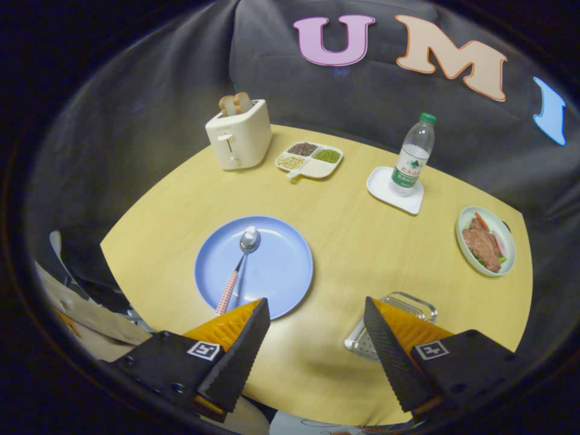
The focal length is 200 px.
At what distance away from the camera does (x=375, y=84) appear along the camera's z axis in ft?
1.384

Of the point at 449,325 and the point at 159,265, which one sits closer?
the point at 449,325

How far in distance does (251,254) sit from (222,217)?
0.138m

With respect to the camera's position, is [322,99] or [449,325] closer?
[449,325]

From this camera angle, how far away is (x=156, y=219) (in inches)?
17.93

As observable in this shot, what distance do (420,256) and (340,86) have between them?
61.4cm

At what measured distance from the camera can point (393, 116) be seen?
18.67 inches

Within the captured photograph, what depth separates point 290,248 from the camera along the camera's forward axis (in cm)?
34.5

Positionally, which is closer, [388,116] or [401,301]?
[401,301]

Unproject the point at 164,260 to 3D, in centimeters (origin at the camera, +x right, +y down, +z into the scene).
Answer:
(-29.0, 10.4, 37.1)

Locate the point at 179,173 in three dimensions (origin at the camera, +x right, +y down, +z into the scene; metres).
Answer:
(-0.380, -0.171, 0.578)

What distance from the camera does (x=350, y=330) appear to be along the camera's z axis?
24.6 cm

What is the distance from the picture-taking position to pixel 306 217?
0.400 meters

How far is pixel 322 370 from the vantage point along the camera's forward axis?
8.17 inches

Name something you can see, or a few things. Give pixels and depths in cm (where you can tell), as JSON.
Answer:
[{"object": "spoon", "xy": [238, 267], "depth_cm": 31.9}, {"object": "water bottle", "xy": [414, 155]}, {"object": "wire cutlery holder", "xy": [409, 301]}, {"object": "round blue plate", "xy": [280, 269], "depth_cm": 32.3}, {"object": "cream toaster", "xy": [238, 140], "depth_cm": 44.3}]

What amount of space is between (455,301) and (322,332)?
254 mm

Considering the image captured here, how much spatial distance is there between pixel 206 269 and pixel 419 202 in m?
0.473

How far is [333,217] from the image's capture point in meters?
0.391
